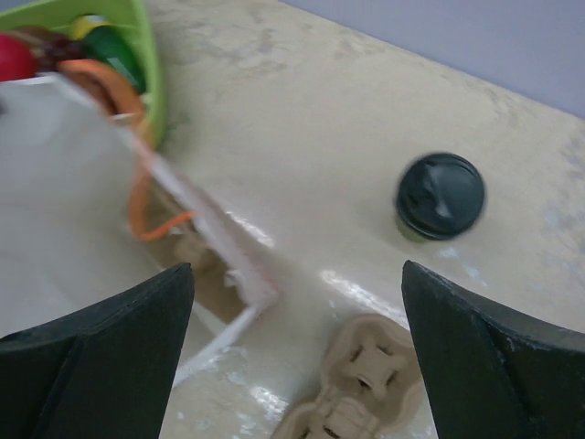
The brown pulp cup carrier sideways from the fingers: how far?
(A) right: 7.6cm
(B) left: 7.6cm
A
How far is the brown pulp cup carrier beyond where the jaws currently end, along the gripper axis (cm)?
2.2cm
